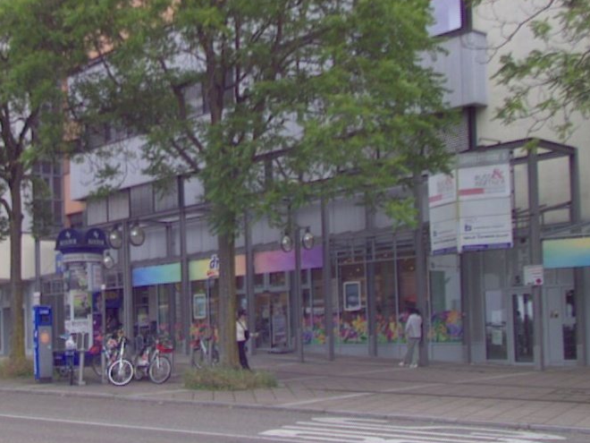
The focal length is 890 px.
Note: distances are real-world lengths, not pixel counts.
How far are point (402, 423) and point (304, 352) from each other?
17556 mm

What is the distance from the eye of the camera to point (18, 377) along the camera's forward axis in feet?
74.1

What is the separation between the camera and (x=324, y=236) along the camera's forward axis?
3155cm

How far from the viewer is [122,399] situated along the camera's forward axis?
17.9 meters

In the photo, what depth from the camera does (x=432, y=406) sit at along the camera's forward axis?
1640cm

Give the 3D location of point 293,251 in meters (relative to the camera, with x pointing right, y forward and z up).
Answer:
(-0.12, 29.78, -0.94)

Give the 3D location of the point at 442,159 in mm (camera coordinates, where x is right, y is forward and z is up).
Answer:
(3301, 22036, 1364)

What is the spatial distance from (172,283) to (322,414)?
60.5 feet

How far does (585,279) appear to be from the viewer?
1029 inches

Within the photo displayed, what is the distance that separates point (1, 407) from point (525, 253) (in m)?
16.3

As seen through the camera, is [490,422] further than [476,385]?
No

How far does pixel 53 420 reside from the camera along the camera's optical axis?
15093mm

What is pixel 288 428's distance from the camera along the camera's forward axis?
14280 millimetres

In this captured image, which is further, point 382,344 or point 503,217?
point 382,344

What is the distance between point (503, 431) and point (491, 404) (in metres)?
2.85

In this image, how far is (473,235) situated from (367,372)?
14.5ft

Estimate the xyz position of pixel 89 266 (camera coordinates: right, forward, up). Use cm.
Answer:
(-628, 2686, -130)

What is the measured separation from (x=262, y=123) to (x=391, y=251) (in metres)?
11.5

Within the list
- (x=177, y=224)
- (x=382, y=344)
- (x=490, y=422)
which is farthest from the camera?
(x=177, y=224)

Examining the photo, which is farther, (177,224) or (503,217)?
(177,224)

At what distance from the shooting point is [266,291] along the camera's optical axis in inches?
1324

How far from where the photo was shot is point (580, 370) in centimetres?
2400

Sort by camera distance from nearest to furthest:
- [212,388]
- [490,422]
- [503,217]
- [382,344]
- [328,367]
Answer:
[490,422] < [212,388] < [503,217] < [328,367] < [382,344]
